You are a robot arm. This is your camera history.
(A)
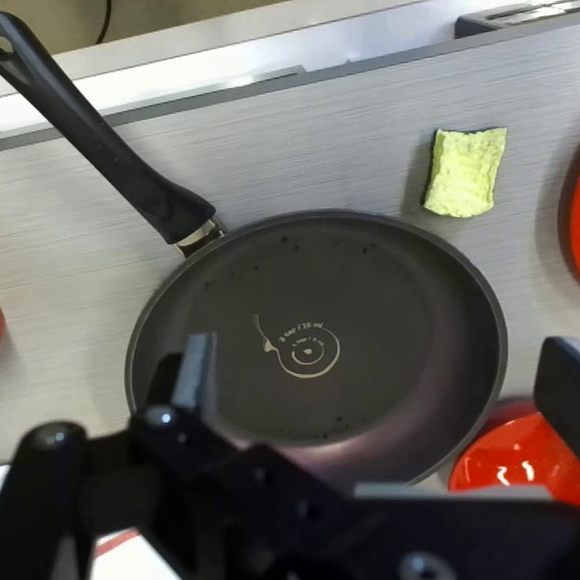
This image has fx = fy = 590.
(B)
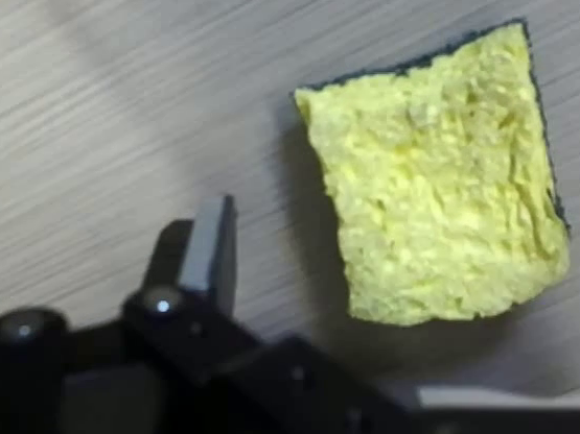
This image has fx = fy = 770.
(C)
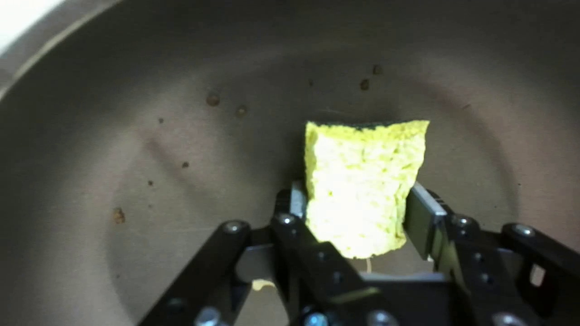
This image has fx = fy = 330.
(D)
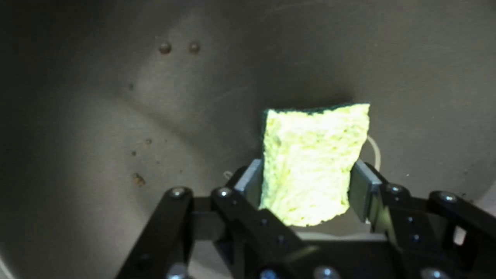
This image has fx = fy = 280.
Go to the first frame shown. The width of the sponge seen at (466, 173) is 5 cm.
